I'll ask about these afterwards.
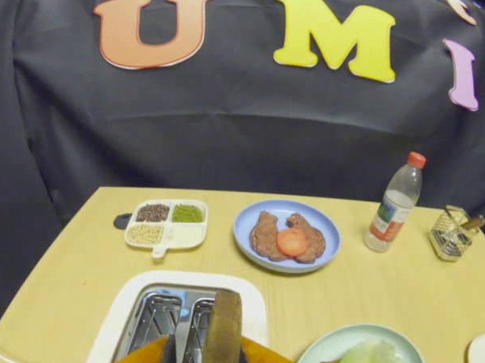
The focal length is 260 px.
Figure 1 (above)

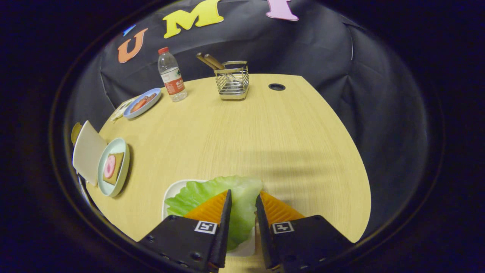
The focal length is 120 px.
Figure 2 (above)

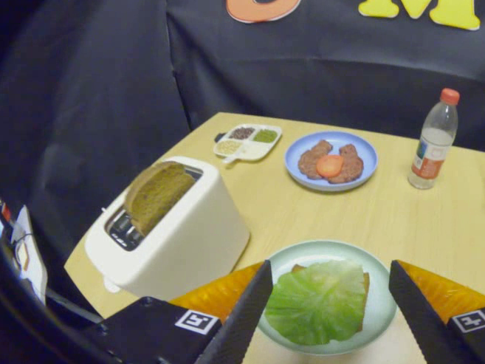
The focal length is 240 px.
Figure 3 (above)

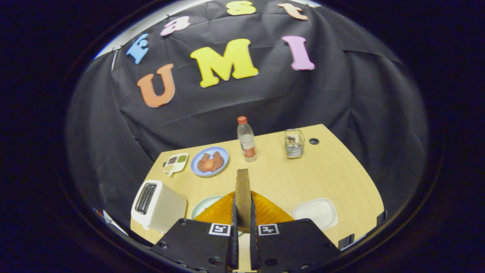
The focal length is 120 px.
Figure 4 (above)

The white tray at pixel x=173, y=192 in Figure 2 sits 6in from the camera.
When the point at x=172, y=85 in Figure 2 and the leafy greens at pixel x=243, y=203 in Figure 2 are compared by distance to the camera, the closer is the leafy greens at pixel x=243, y=203 in Figure 2.
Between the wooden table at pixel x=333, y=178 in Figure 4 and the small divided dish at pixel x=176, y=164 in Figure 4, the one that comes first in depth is the wooden table.
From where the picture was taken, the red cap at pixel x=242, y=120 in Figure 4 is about 17in away.
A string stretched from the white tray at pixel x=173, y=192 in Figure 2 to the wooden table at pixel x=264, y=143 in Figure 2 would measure 7in.
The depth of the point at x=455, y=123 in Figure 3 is 10in.
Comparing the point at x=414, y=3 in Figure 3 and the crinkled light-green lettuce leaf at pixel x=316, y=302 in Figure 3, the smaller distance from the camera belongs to the crinkled light-green lettuce leaf at pixel x=316, y=302 in Figure 3.
